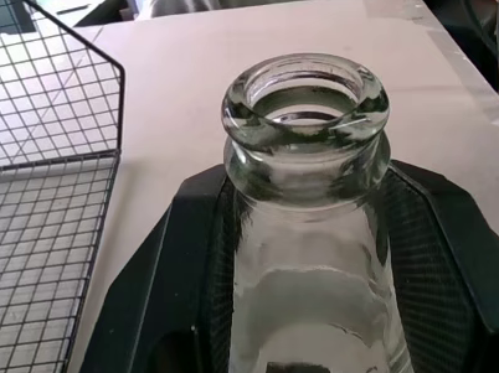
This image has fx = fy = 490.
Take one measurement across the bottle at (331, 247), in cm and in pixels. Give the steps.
Actual size ≈ 2.8 cm
Edge pixels: (237, 248), (388, 247)
Size in the image = √((388 - 237)² + (248 - 247)²) = 151 px
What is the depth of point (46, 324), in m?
0.251
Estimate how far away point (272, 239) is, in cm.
8.4
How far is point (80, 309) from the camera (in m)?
0.255
